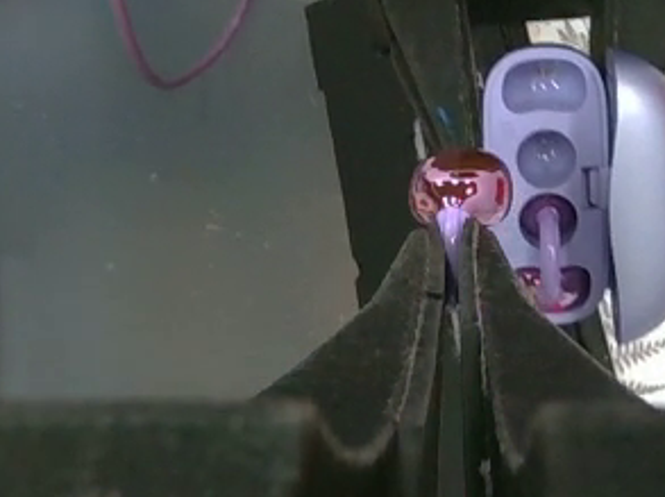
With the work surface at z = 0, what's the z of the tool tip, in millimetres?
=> 322
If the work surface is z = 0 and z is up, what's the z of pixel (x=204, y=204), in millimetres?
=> 0
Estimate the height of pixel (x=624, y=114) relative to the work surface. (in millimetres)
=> 295
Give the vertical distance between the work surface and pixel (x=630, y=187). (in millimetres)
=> 290
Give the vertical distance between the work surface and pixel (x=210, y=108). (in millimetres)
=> 0
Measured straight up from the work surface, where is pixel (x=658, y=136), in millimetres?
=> 292
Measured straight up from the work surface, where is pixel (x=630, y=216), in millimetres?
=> 287
